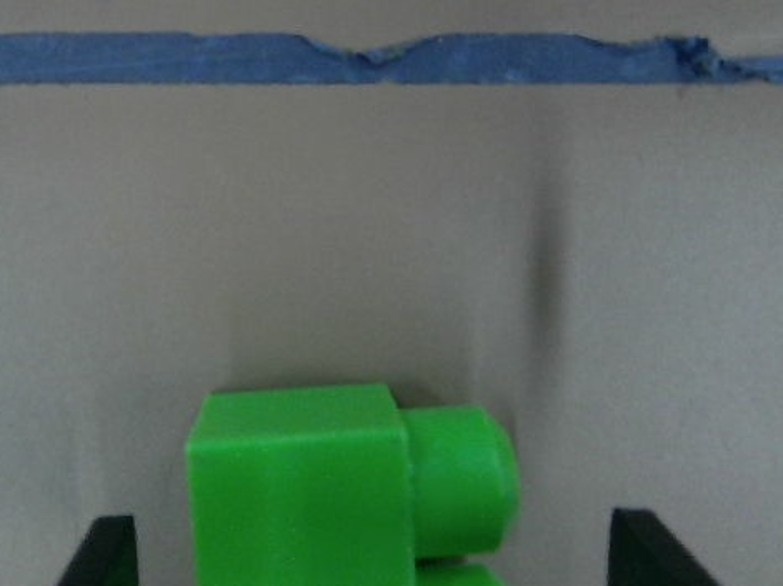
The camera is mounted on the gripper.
Work out how far the gripper fingertips are from the green block. I need it in m.
Answer: 0.036
